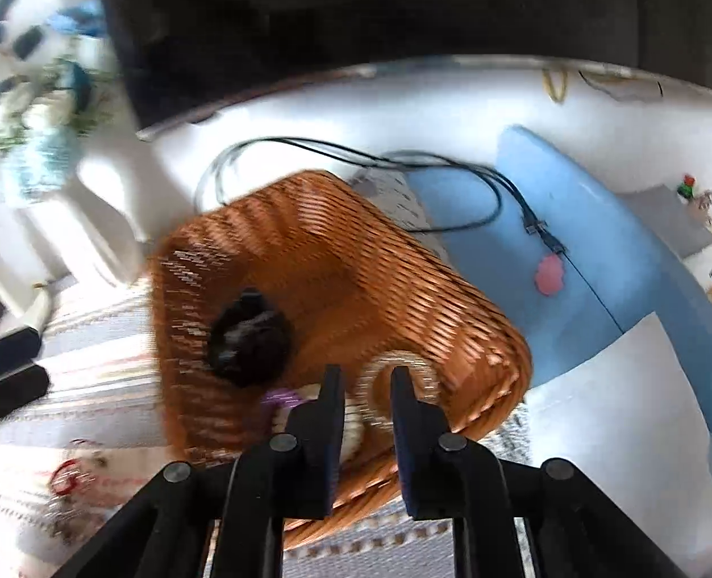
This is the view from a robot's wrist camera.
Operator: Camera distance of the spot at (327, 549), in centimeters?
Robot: About 16.5 centimeters.
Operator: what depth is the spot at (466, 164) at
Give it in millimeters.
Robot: About 424 millimeters.
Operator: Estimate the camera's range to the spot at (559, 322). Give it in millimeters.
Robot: About 250 millimeters.
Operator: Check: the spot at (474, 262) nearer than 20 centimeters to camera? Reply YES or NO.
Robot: NO.
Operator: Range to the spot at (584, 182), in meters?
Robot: About 0.245 meters.
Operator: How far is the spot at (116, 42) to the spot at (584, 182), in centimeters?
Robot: About 41.8 centimeters.
